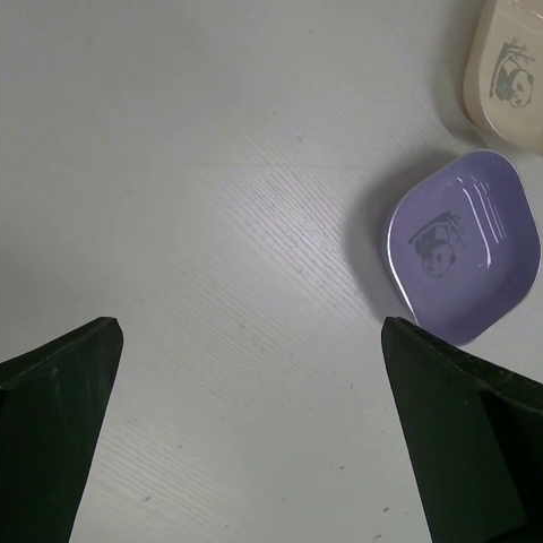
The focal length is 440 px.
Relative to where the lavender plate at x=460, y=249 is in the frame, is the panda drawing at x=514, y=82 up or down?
Up.
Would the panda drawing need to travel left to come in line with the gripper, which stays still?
Yes.
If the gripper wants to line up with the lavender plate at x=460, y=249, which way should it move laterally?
Right.
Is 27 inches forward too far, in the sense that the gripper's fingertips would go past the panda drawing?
Yes.
